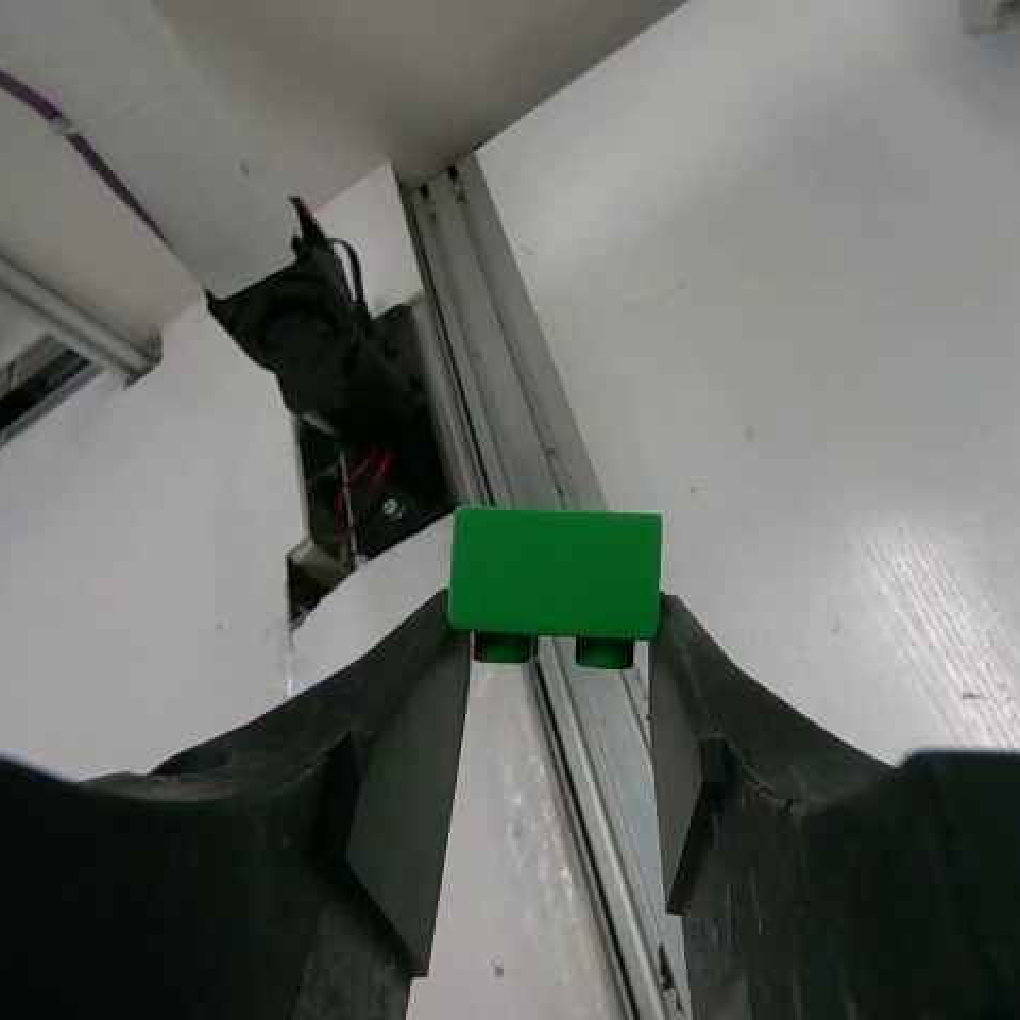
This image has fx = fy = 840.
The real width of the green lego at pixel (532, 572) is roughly 2 cm.
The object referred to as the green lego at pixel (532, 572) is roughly 3 cm long.
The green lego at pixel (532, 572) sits 13 cm from the camera.
